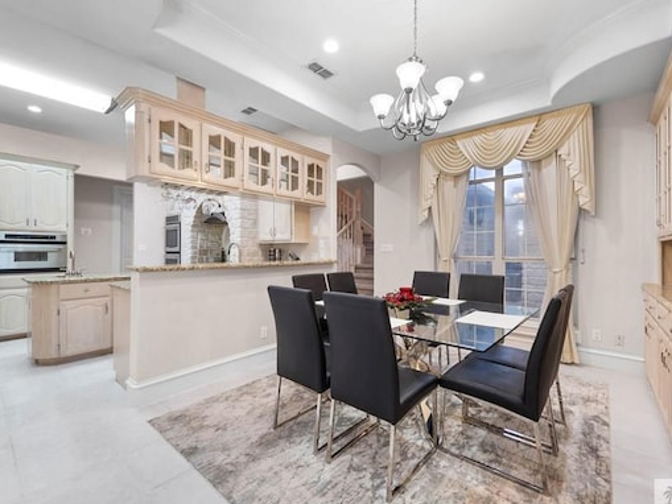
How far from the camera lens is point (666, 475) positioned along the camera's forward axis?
1.84 meters

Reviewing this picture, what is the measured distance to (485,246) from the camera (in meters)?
4.32

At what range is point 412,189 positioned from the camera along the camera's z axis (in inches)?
192

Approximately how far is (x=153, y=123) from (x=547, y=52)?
3391 mm

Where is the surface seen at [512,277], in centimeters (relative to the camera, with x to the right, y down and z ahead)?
(216, 31, 414)

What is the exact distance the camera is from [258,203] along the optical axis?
4.99m

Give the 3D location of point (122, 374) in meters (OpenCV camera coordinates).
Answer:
(-1.84, 1.04, 2.87)

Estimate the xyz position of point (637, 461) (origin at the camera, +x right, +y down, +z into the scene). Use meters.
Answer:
(1.70, 1.18, 1.96)

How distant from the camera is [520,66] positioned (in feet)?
10.3

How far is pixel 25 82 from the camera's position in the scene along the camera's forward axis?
3.15 m

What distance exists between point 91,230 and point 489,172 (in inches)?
249

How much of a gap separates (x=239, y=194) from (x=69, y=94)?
2137 mm

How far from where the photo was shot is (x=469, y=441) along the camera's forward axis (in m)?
2.14

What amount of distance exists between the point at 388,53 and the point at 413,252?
270 centimetres

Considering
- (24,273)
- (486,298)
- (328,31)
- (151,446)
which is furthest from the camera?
(24,273)

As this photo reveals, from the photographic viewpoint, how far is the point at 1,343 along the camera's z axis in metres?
4.12

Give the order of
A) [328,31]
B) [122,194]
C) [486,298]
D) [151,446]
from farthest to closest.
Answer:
[122,194], [486,298], [328,31], [151,446]

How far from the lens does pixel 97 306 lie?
11.9ft

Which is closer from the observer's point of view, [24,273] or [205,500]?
[205,500]

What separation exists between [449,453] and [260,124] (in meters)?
4.30

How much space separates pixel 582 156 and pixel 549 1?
1659 mm

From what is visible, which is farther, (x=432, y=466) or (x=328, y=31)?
(x=328, y=31)

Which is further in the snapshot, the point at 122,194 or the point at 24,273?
the point at 122,194
